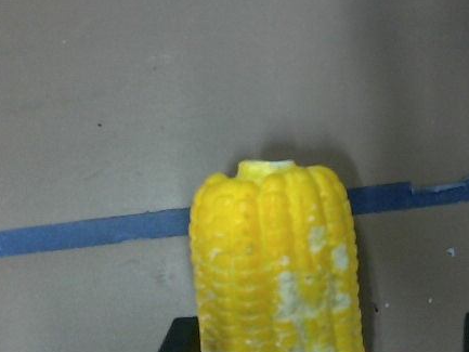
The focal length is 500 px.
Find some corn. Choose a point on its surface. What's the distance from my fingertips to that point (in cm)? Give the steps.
Where the fingertips would meet: at (328, 333), depth ≈ 16.0 cm
Corn: at (273, 253), depth ≈ 13.8 cm
Ahead = object depth - fingertip depth = 13.8 - 16.0 = -2.2 cm
Right of the fingertips ≈ -1.7 cm
Down from the fingertips ≈ -3.0 cm
Total distance = √(ahead² + right² + down²) = √((-2.2)² + (-1.7)² + (-3.0)²) = 4.1 cm
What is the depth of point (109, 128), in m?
0.186
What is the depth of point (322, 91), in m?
0.182
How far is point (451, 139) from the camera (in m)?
0.180
